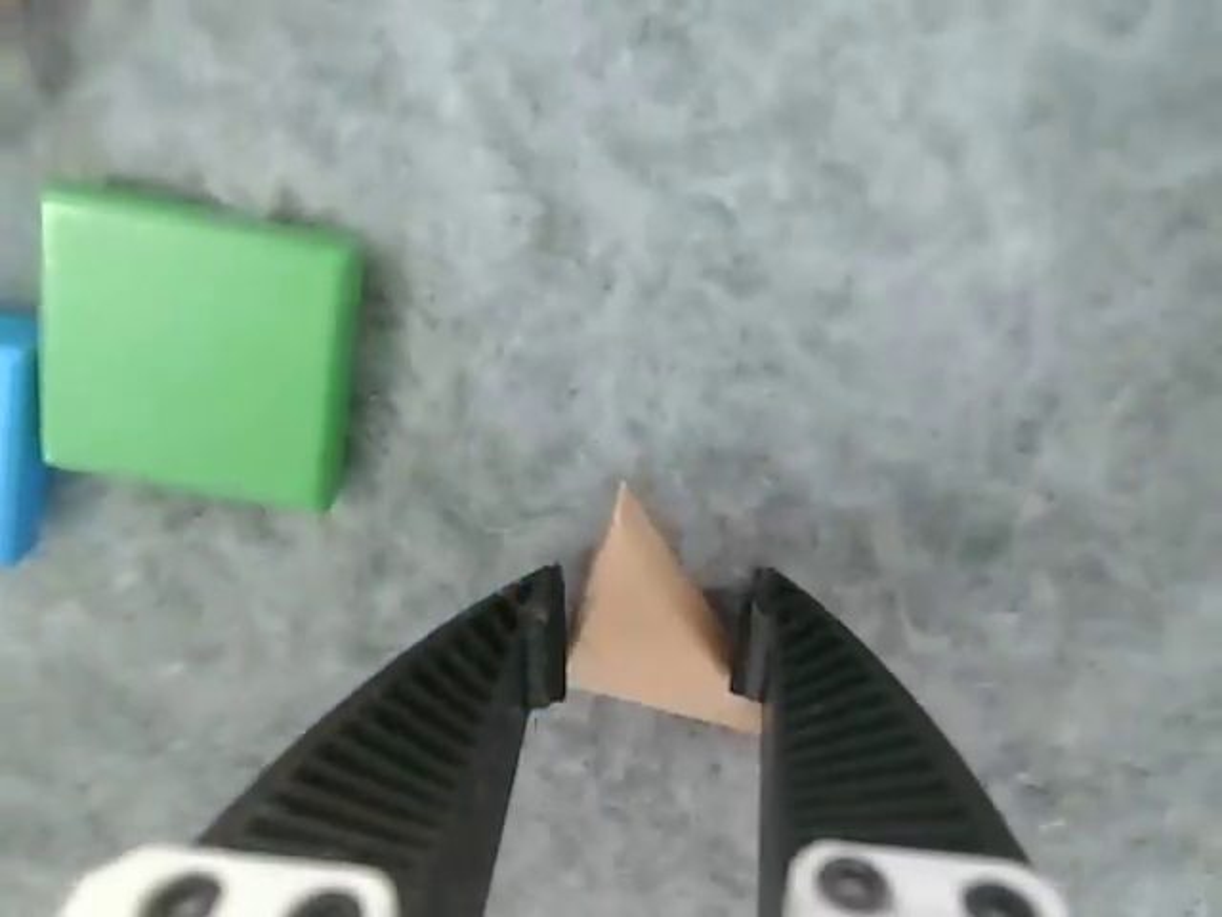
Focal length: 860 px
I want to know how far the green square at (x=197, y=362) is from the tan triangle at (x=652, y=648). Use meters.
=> About 0.072 meters.
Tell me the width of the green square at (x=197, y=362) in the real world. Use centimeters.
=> About 3.7 centimeters.
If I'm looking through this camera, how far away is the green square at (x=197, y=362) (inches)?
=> About 4.3 inches.
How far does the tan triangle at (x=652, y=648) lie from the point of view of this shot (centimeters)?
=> About 12.6 centimeters.
